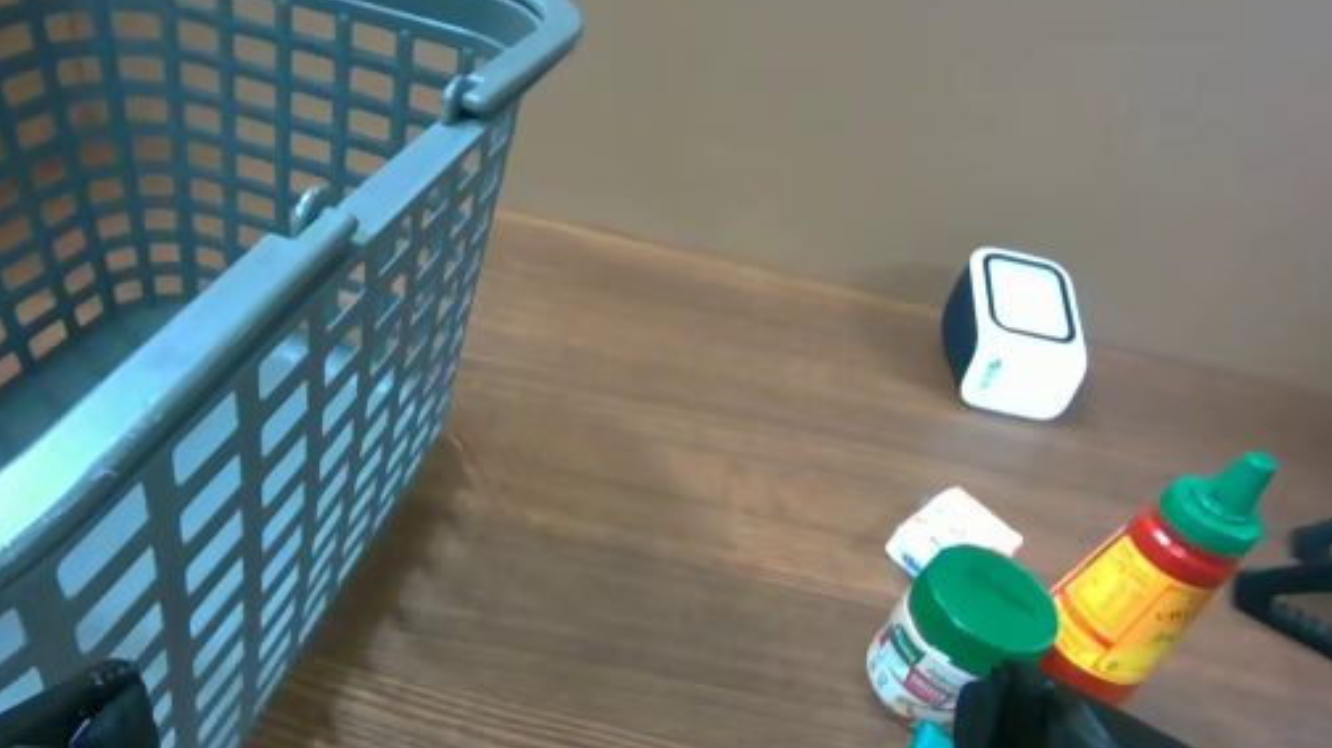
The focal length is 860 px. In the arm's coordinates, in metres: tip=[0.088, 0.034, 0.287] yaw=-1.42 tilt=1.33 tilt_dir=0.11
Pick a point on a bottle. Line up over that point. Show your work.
Bottle: pixel (1135, 596)
Spot straight below the gripper: below the picture
Error right in the picture: about 0.324 m
Error up in the picture: about 0.217 m
Picture right, in the arm's axes = (cos(yaw), sin(yaw)) = (cos(-1.42), sin(-1.42)) = (0.150, -0.989)
Picture up, in the arm's axes = (-sin(yaw), cos(yaw)) = (0.989, 0.150)
Move = error right * picture right + error up * picture up = 0.324 * (0.150, -0.989) + 0.217 * (0.989, 0.150) = (0.263, -0.288) m
New position = tip + move = (0.088, 0.034) + (0.263, -0.288) = (0.351, -0.254) m
Length of the move = sqrt(0.263^2 + (-0.288)^2) = 0.390 m
Lined up before moving (within 0.02 m)? 0.390 >= 0.02, so no
